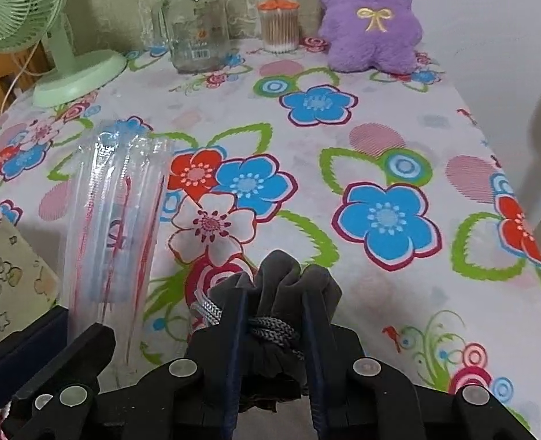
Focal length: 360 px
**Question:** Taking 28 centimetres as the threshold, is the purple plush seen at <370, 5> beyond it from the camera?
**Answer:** Yes.

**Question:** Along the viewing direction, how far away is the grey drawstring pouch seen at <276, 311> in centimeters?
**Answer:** 12.0 centimetres.

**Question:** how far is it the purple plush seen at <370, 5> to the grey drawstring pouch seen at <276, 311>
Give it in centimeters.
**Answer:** 40.7 centimetres.

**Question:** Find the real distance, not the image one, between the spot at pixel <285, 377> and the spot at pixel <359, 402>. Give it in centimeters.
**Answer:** 4.2 centimetres.

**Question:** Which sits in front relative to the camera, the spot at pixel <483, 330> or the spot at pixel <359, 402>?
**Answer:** The spot at pixel <359, 402>.

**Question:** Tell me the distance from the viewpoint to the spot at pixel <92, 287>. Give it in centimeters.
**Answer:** 12.3 centimetres.

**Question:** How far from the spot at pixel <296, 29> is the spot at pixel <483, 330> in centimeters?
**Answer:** 45.3 centimetres.

